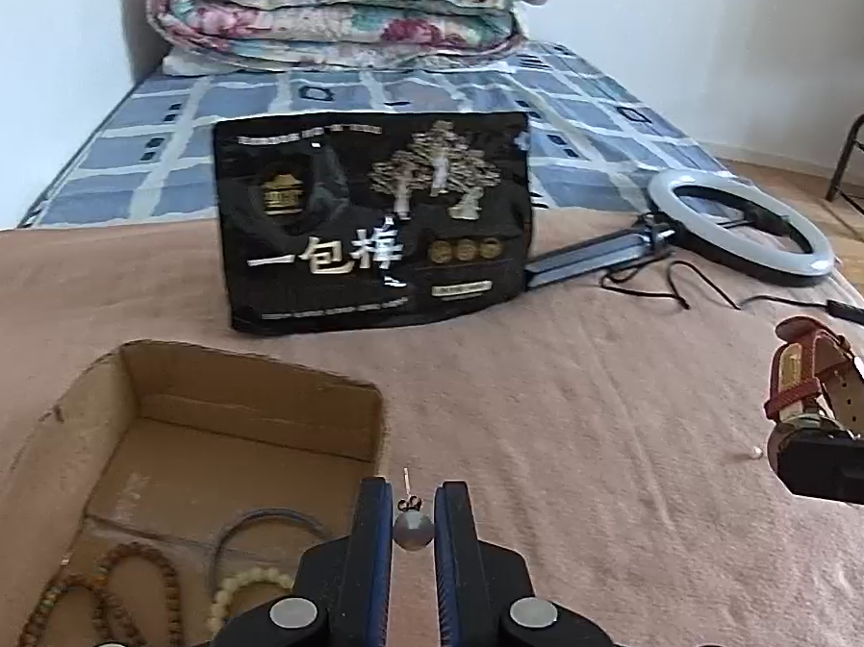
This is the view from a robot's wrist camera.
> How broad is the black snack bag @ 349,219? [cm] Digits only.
15.8
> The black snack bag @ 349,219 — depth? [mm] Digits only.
414
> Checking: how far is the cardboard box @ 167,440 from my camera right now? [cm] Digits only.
33.8
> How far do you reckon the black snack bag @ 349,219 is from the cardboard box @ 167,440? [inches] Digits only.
7.7
